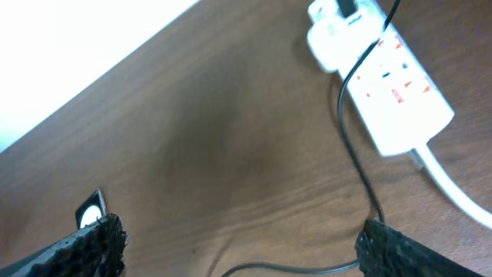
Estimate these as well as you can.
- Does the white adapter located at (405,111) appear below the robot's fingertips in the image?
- No
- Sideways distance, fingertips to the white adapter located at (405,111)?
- Right: 147 mm
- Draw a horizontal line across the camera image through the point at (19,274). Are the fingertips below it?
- No
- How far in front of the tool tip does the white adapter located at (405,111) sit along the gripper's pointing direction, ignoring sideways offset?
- 145 mm
